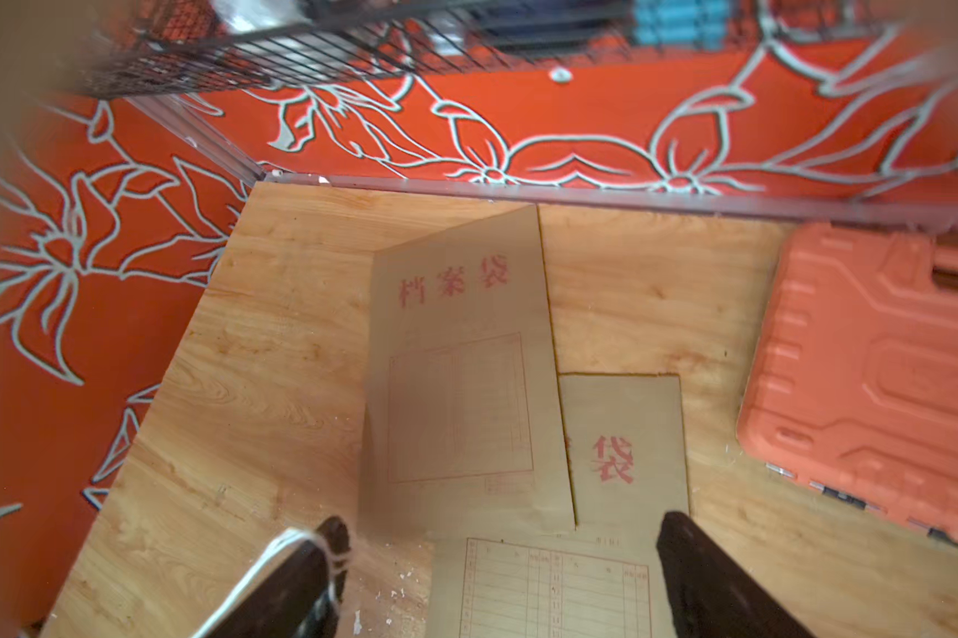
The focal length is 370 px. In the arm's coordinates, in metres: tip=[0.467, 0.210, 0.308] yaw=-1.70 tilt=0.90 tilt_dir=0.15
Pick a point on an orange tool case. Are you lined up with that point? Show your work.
Orange tool case: at (894, 408)
Where the gripper would land, going straight down: (603, 500)
Offset right in the picture ~ 0.204 m
Offset up in the picture ~ 0.060 m
Picture right, in the arm's axes = (cos(yaw), sin(yaw)) = (cos(-1.70), sin(-1.70)) = (-0.129, -0.992)
Picture up, in the arm's axes = (-sin(yaw), cos(yaw)) = (0.992, -0.129)
Move = offset right * picture right + offset up * picture up = 0.204 * (-0.129, -0.992) + 0.060 * (0.992, -0.129) = (0.033, -0.210) m
New position = tip + move = (0.467, 0.210) + (0.033, -0.210) = (0.500, 0.000) m
Distance to move = sqrt(0.033**2 + (-0.210)**2) = 0.213 m
Lined up (within 0.02 m)? 0.213 >= 0.02, so no
